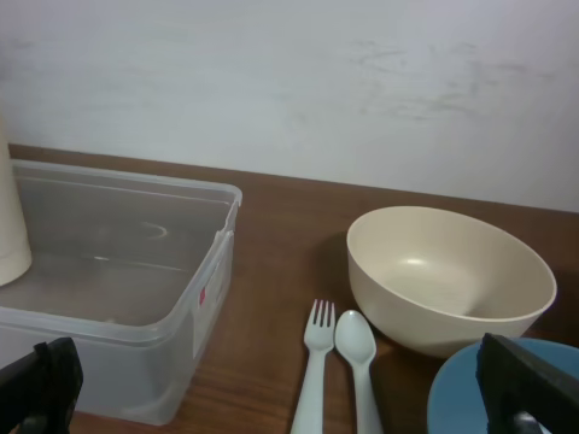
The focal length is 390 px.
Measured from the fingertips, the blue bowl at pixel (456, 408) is 188 mm away.
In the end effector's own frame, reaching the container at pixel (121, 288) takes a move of 143 mm left, 148 mm down and 239 mm forward.
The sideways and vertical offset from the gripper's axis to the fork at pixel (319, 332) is 41 mm right and 154 mm down.
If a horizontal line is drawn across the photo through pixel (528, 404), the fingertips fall above it.
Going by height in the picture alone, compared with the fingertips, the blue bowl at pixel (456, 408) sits lower.
